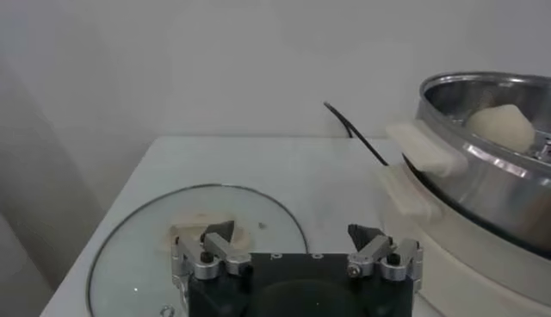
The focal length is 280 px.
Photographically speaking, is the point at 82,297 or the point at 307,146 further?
the point at 307,146

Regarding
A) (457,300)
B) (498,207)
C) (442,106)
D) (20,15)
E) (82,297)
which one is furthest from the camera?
(20,15)

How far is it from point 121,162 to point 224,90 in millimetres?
310

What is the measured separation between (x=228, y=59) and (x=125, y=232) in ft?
1.190

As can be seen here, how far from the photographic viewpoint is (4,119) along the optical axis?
0.598 m

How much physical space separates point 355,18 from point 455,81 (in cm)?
23.5

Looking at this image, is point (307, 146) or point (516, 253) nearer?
point (516, 253)

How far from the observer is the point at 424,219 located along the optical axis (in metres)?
0.297

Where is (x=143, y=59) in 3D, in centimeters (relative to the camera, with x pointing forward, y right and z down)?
(55.3, -26.2, -19.7)

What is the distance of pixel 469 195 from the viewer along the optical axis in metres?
0.256

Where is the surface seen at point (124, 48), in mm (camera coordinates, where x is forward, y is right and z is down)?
(540, -293, -213)

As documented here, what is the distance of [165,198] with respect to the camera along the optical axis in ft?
1.528

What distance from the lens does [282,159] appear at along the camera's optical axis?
58.2cm

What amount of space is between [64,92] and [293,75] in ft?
1.553

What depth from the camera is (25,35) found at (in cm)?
51.8

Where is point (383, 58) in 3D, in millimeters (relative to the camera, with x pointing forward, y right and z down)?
(575, 217, -207)

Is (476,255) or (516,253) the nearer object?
(516,253)

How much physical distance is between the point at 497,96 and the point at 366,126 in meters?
0.286

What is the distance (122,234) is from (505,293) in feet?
1.499

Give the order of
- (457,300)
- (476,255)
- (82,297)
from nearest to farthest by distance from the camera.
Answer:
(476,255) < (457,300) < (82,297)

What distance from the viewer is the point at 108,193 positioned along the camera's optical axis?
2.349ft

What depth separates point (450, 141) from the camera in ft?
0.866

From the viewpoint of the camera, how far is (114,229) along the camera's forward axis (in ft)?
1.342
